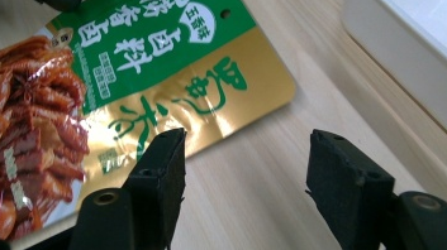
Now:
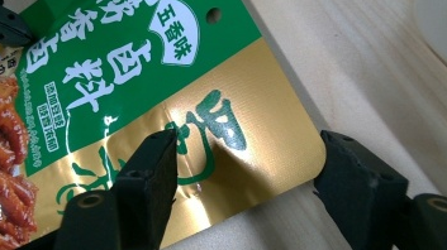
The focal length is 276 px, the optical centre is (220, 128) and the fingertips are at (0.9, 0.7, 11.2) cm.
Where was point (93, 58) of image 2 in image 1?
[137, 37]
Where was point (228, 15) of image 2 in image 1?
[235, 13]
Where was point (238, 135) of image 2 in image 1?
[242, 82]
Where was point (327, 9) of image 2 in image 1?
[295, 17]
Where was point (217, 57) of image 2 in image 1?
[227, 37]
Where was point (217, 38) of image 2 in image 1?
[227, 26]
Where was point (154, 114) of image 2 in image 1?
[183, 73]
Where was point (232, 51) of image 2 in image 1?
[237, 33]
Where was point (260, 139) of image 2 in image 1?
[256, 83]
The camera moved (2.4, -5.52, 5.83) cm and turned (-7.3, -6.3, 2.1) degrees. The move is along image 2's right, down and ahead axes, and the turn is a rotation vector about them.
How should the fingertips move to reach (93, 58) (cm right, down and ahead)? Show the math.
In image 1: (137, 37)
Lens distortion: small
Corrected for the turn = (137, 37) rotated by (7.3, 6.3, -2.1) degrees = (162, 2)
Shift in x = 162 - 93 = 69 px
Pixels from centre = 162 - 220 = -58 px
Depth = (focal length * move right - pixels from centre * move ahead) / shift = (276 * 2.4 - (-58) * 5.83) / 69 = (662.4 - (-338.14)) / 69 = 1000.54 / 69 = 14.5 cm
Right of the camera = (x - centre x) * depth / focal length = (93 - 220) * 14.5 / 276 = -6.7 cm
Down from the camera = (y - centre y) * depth / focal length = (58 - 128) * 14.5 / 276 = -3.7 cm
Offset = (right, down, depth) - fingertips = (-6.7, -3.7, 14.5) - (0.9, 0.7, 11.2) = (-7.6, -4.4, 3.3) cm
Would the fingertips close on that exact spot? no
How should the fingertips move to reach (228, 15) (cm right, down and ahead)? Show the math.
In image 1: (235, 13)
Lens distortion: small
Corrected for the turn = (235, 13) rotated by (7.3, 6.3, -2.1) degrees = (263, -34)
Shift in y = -34 - 15 = -49 px
Pixels from centre = -34 - 128 = -162 px
Depth = (focal length * move down - pixels from centre * move ahead) / shift = (276 * (-5.52) - (-162) * 5.83) / (-49) = (-1523.52 - (-944.46)) / (-49) = -579.06 / (-49) = 11.8 cm
Right of the camera = (x - centre x) * depth / focal length = (228 - 220) * 11.8 / 276 = 0.3 cm
Down from the camera = (y - centre y) * depth / focal length = (15 - 128) * 11.8 / 276 = -4.8 cm
Offset = (right, down, depth) - fingertips = (0.3, -4.8, 11.8) - (0.9, 0.7, 11.2) = (-0.6, -5.5, 0.6) cm
Would the fingertips close on that exact spot? no
